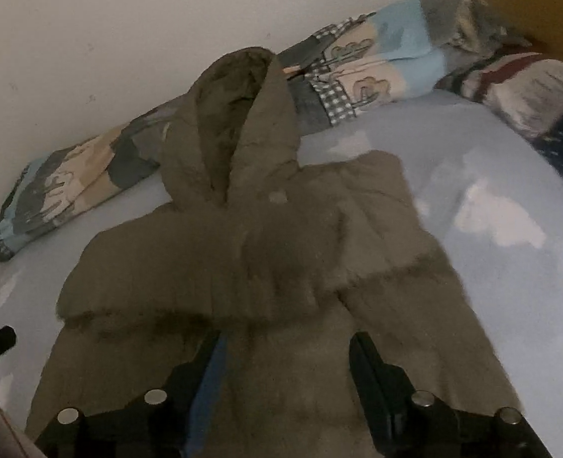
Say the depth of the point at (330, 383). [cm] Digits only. 21.0
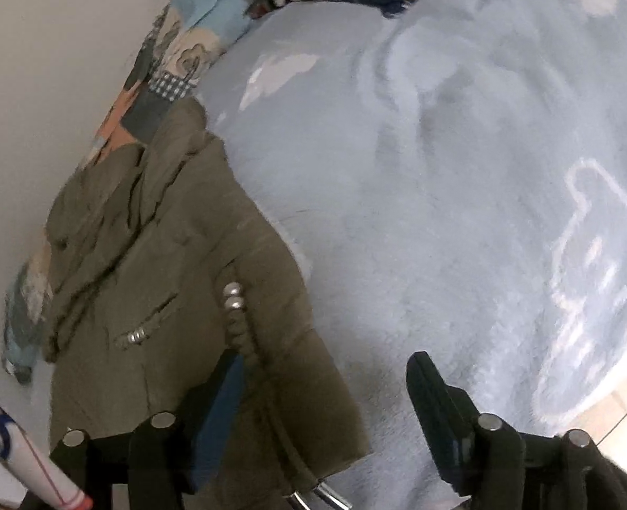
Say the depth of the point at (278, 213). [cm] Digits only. 23.8
